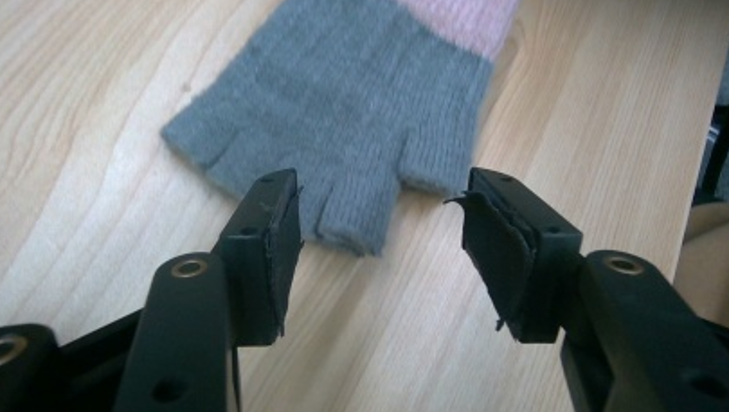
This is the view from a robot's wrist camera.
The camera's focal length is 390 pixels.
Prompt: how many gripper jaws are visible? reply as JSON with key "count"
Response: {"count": 2}

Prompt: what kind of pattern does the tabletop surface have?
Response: light wood grain

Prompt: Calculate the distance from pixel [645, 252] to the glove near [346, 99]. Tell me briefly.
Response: 6.1 in

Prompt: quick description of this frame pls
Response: A knitted item in grey and pink lies on a light wooden surface, with two black gripper jaws reaching in from the bottom of the frame.

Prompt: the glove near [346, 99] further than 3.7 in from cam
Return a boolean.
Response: true

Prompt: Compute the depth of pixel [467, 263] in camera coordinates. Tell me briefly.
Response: Approximately 6.6 in.

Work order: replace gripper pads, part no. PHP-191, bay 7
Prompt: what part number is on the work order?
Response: PHP-191

